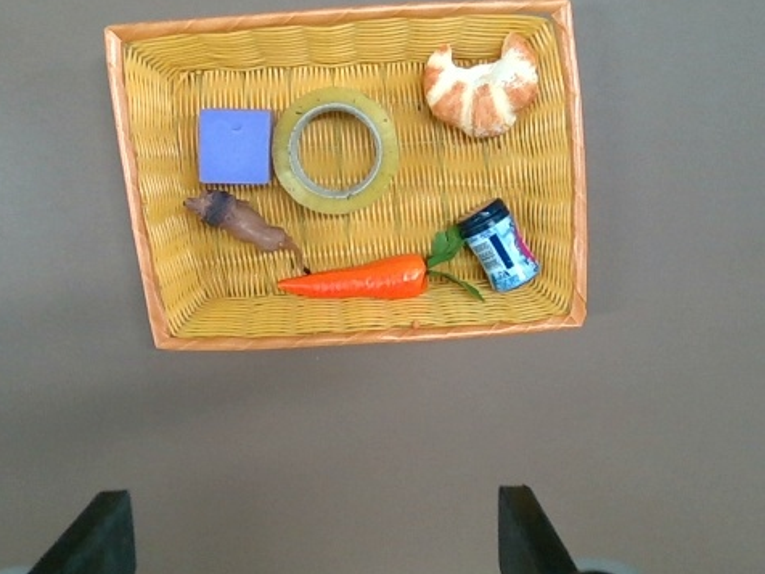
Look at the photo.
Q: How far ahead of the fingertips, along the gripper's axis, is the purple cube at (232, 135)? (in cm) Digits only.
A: 38.5
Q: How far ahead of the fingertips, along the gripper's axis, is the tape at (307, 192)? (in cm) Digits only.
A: 41.4
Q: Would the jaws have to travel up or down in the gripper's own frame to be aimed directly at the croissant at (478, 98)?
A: up
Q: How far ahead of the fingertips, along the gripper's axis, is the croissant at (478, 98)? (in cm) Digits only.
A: 39.4
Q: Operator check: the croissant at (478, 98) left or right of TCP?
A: right
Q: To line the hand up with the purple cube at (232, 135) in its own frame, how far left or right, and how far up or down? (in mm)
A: left: 93 and up: 131
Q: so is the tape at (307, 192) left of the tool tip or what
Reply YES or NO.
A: YES
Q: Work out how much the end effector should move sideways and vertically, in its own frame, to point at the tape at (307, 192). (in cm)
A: left: 3.1 and up: 8.4
